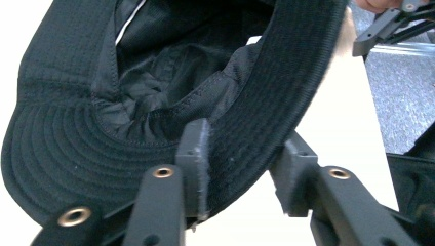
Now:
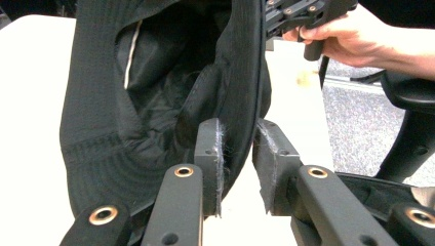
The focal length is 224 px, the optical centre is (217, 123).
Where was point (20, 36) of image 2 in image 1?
out of view
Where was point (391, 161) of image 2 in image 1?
[432, 137]
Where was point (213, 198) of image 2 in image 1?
on the gripper
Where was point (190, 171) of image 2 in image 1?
on the gripper
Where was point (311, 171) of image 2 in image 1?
on the gripper
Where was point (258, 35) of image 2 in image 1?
moved
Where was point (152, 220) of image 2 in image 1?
on the gripper
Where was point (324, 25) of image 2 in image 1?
out of view
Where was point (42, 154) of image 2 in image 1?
hidden
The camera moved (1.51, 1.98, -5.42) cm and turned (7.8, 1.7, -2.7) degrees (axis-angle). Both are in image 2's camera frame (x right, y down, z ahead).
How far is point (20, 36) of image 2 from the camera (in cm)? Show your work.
Same point in image 1: out of view, so can't triangulate
Depth by eye ≈ 41.9 cm
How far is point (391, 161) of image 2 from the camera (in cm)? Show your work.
Same point in image 1: (432, 137)
Lens distortion: small
Corrected for the turn = (432, 137) rotated by (-7.8, -1.7, 2.7) degrees = (422, 177)
Shift in x = 422 − 391 = 31 px
Pixels from centre = 422 − 217 = 205 px
Depth = (focal length × move right − pixels from centre × move ahead) / shift = (224 × 1.51 − 205 × (-5.42)) / 31 = (338.24 − (-1111.1)) / 31 = 1449.34 / 31 = 46.8 cm
